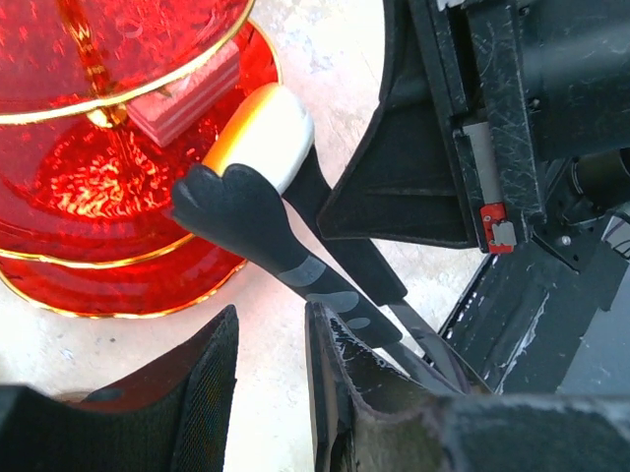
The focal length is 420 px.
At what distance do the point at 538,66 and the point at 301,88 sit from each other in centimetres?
31.2

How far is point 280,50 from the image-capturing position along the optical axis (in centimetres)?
41.6

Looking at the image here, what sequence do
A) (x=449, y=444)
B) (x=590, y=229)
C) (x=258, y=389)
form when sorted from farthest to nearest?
(x=590, y=229) → (x=258, y=389) → (x=449, y=444)

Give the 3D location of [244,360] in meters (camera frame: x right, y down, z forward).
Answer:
(-0.056, 0.099, 0.333)

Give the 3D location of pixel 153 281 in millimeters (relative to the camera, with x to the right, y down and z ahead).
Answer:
(-117, 33, 302)

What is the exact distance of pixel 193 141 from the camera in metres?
0.25

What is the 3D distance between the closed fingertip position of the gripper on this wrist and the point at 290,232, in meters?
0.03

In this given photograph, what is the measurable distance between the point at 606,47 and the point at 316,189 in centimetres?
12.2

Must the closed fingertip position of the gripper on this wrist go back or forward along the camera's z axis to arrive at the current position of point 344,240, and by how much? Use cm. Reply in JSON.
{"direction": "forward", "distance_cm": 7.0}

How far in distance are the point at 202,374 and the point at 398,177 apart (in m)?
0.12

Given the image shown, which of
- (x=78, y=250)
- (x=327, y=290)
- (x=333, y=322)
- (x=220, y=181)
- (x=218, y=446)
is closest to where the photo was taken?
(x=218, y=446)

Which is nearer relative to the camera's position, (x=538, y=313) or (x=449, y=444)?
(x=449, y=444)

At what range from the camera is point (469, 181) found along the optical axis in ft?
0.47

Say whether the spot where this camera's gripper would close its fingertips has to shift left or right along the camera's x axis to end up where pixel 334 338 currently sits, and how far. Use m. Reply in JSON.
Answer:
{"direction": "right", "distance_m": 0.018}

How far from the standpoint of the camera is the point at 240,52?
243 millimetres

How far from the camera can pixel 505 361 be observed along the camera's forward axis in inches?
15.10

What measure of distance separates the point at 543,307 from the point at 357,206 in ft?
0.99

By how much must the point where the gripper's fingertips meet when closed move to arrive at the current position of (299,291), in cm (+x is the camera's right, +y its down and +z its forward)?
(0.6, -0.4, 2.7)

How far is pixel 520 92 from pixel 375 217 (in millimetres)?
84

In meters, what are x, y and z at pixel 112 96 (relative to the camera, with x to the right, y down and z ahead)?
(-0.055, -0.038, 0.113)

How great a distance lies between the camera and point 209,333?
0.352 feet

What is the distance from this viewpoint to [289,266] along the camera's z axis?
166mm

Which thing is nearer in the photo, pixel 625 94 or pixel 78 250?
pixel 625 94

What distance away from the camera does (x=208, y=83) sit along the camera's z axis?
0.749 feet

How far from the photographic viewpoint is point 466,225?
159 millimetres

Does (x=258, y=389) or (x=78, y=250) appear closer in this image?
(x=78, y=250)

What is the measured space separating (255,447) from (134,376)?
0.27m
